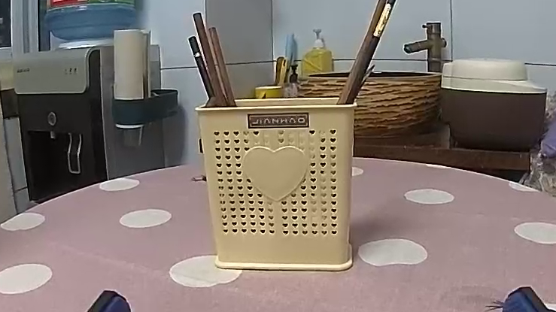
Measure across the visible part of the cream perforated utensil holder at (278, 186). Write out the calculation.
Real size ≈ 13.0 cm
Opposite edges: (207, 183), (350, 183)
Size in the image = 350 - 207 = 143 px
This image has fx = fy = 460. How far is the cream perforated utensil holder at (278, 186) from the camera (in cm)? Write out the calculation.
Depth = focal length · real size / size in the image = 460 · 13.0 / 143 = 41.8 cm
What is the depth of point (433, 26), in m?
1.263
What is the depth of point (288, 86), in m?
1.391
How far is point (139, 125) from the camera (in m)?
1.045
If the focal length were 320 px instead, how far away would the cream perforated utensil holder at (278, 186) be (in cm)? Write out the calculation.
Depth = focal length · real size / size in the image = 320 · 13.0 / 143 = 29.1 cm
